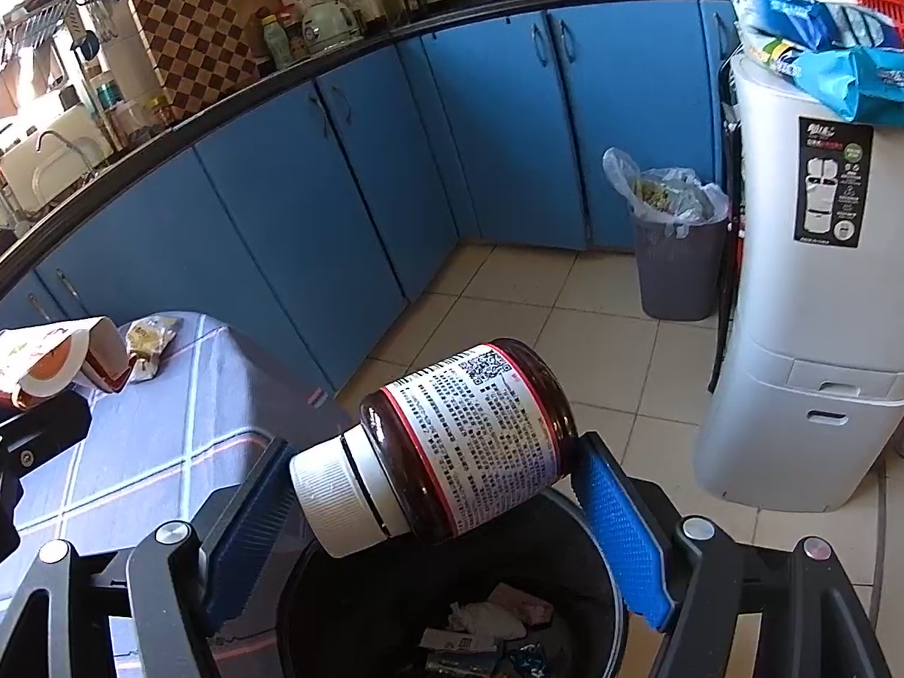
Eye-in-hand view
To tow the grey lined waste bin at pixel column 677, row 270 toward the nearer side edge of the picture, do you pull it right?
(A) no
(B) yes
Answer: B
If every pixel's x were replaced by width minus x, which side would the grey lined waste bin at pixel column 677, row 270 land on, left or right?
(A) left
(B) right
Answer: A
